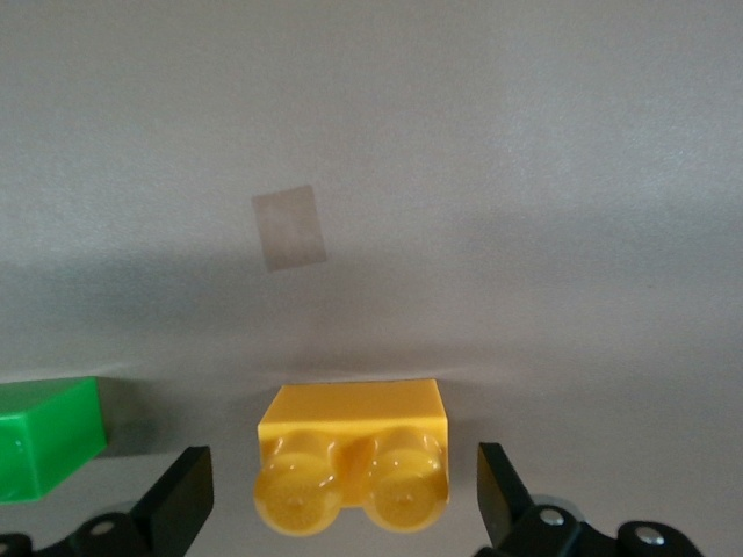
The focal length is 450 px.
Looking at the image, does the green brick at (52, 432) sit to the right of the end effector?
nope
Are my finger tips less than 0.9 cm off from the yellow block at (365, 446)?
nope
